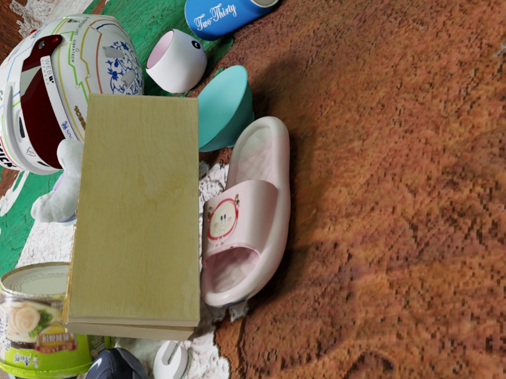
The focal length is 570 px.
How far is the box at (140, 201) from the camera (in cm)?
59.1
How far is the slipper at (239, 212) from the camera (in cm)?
56.8
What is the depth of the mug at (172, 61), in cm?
90.0
